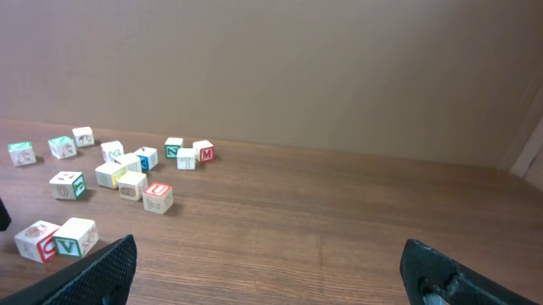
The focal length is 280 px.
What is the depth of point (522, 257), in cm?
37.5
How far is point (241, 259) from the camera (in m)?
0.33
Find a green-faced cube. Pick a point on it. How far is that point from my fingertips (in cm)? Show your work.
Where the fingertips would meet: pixel (268, 252), depth ~ 9.5 cm
Green-faced cube: pixel (69, 185), depth ~ 38.7 cm
Forward = object depth - fingertip depth = 38.7 - 9.5 = 29.2 cm
Right of the fingertips ~ -28.3 cm
Down from the fingertips ~ 1.4 cm
Straight-line distance = sqrt(forward**2 + right**2 + down**2) = sqrt(29.2**2 + (-28.3)**2 + 1.4**2) = 40.7 cm
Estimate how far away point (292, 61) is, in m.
0.56
